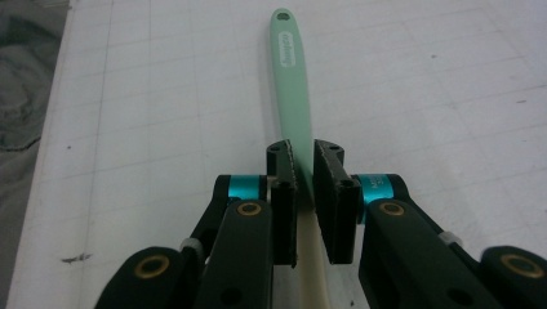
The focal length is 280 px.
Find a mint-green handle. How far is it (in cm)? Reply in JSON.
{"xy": [293, 84], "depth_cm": 13.1}
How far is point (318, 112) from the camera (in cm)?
13.1
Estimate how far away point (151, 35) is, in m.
0.159
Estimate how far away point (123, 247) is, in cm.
10.6
